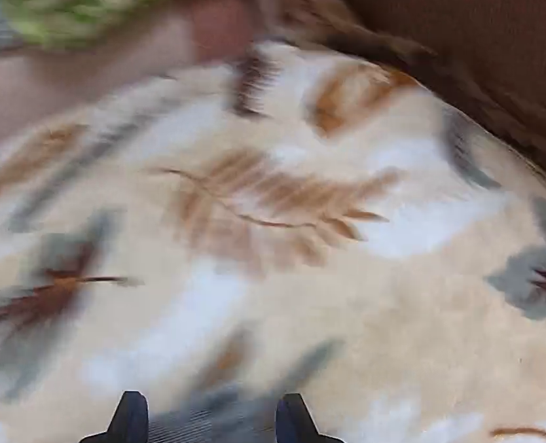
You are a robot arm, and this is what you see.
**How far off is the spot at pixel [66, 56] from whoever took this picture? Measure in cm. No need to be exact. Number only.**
49

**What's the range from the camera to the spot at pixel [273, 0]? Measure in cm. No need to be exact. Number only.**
56

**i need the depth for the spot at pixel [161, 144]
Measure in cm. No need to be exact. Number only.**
37

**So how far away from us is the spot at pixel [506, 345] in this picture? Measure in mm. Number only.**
178

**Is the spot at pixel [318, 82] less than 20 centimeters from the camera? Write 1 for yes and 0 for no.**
0

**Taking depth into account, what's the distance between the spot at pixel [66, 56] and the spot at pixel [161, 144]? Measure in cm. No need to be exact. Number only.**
27

